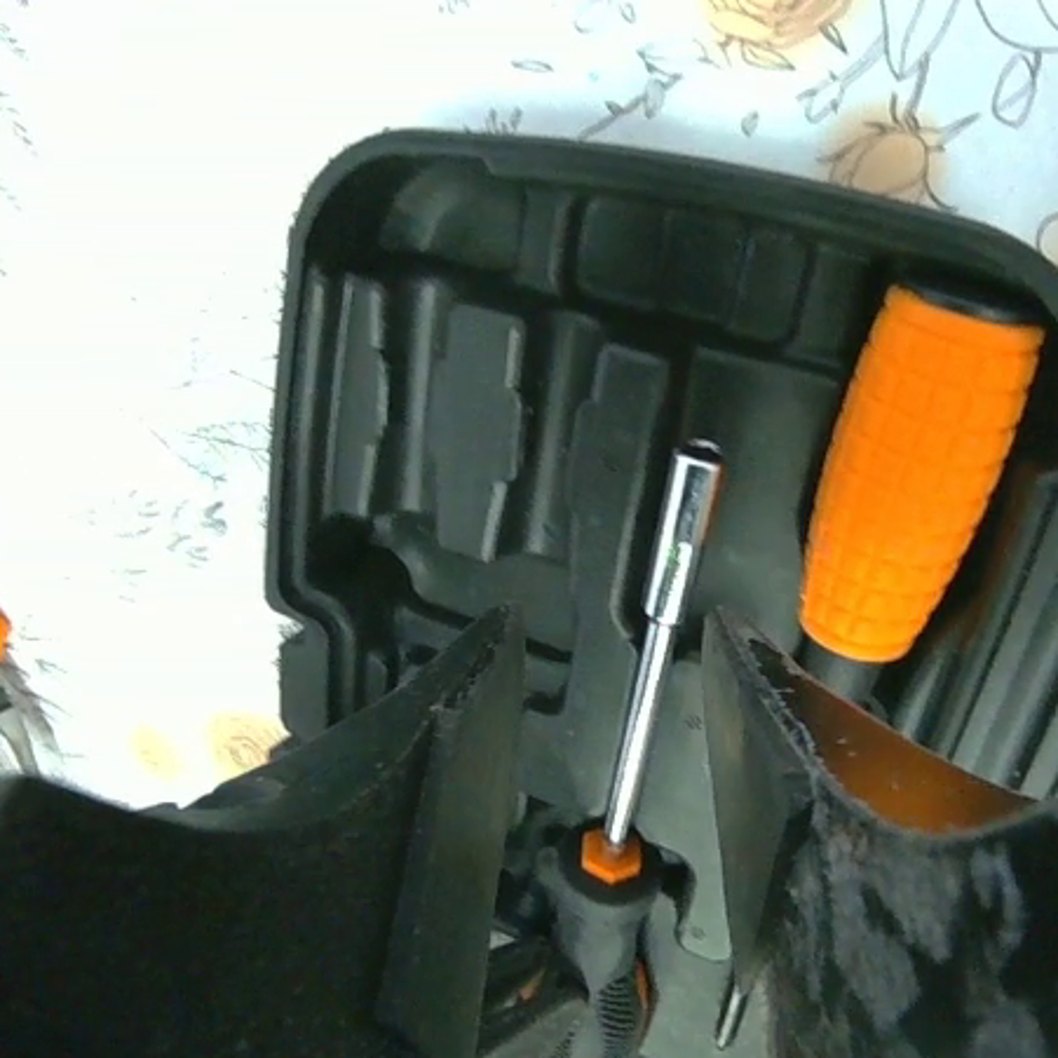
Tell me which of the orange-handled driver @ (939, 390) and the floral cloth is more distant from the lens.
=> the floral cloth
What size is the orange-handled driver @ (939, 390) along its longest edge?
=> 0.06 m
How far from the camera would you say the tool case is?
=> 0.16 m
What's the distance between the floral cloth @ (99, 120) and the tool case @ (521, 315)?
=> 0.13 m
